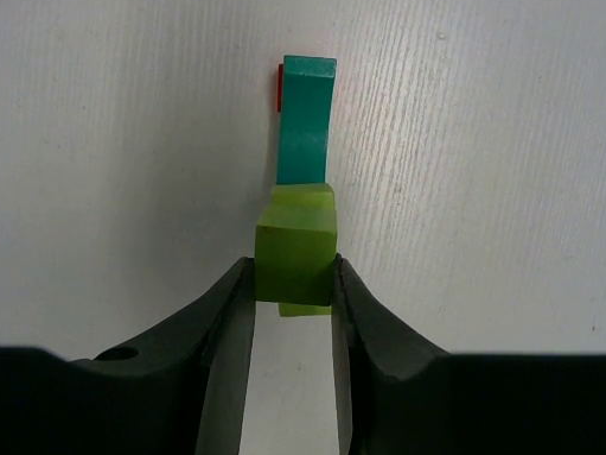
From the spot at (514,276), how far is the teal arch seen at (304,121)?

I get 16.6 cm.

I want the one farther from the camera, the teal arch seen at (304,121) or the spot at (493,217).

The spot at (493,217) sits farther back.

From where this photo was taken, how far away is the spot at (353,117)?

About 26.6 cm.

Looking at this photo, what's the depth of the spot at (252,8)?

It's roughly 25.3 cm from the lens.

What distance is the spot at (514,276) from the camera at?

Its depth is about 28.7 cm.

